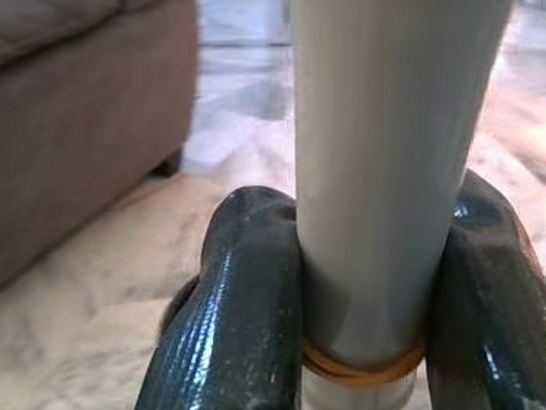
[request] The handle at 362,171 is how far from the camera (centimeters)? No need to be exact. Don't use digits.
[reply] seven centimetres
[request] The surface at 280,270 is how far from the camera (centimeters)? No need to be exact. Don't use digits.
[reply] seven centimetres
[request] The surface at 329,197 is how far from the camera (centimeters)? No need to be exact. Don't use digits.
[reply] seven centimetres
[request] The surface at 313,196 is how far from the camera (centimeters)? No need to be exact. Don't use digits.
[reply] seven centimetres
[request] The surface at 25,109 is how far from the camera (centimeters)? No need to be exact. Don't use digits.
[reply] ninety-six centimetres
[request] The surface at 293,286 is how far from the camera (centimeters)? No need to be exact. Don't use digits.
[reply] seven centimetres
